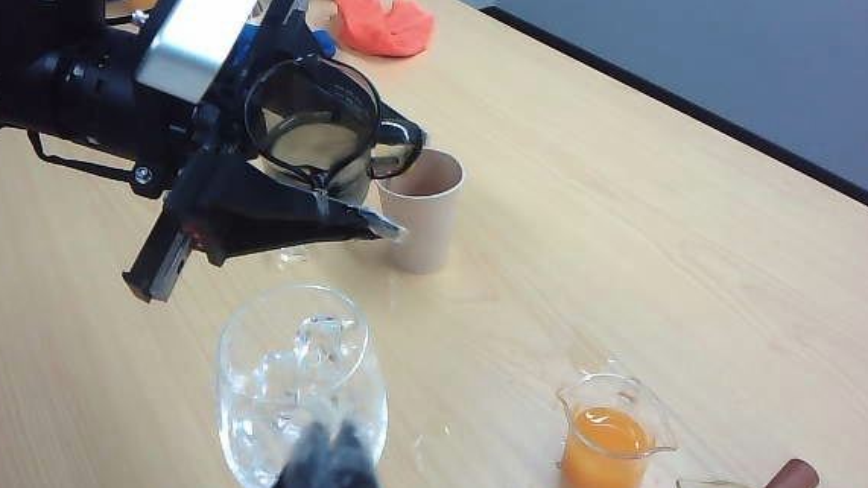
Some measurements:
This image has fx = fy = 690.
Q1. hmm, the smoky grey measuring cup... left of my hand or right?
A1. left

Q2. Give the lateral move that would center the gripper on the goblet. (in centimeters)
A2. left by 3.8 cm

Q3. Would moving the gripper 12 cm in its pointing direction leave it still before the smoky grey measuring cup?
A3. yes

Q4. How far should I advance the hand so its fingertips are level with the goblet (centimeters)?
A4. ~15.3 cm

